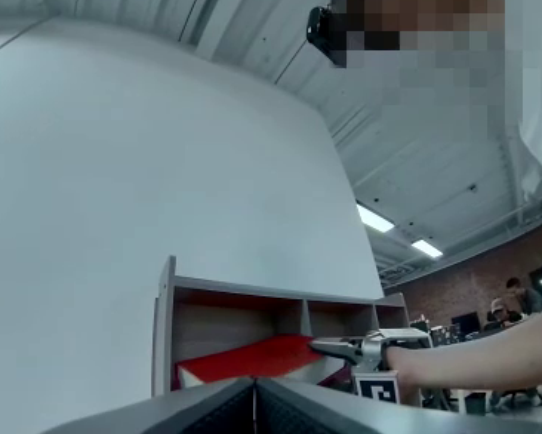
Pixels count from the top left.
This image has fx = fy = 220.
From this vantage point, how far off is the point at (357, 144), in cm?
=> Approx. 225.9 centimeters.
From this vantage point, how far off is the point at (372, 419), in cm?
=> Approx. 5.1 centimeters.
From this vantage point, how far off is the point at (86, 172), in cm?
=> Approx. 52.5 centimeters.
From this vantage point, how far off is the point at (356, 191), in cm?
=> Approx. 279.6 centimeters.
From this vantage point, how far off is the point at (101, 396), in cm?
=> Approx. 27.5 centimeters.
